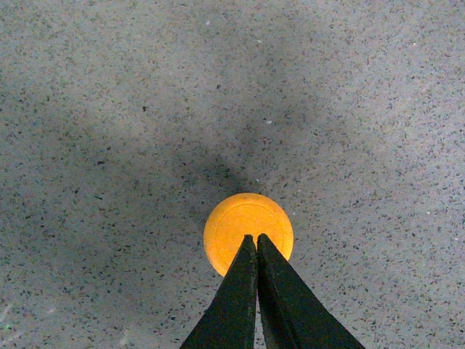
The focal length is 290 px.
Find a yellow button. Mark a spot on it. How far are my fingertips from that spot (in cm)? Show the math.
Where the fingertips would meet: pixel (255, 243), depth ≈ 10.0 cm
Yellow button: pixel (248, 214), depth ≈ 11.6 cm
Forward = object depth − fingertip depth = 11.6 − 10.0 = 1.6 cm
Right of the fingertips ≈ -0.2 cm
Down from the fingertips ≈ -0.8 cm
Total distance = √(forward² + right² + down²) = √(1.6² + (-0.2)² + (-0.8)²) = 1.8 cm
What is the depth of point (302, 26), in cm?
22.0
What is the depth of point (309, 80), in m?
0.21
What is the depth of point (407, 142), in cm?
20.3
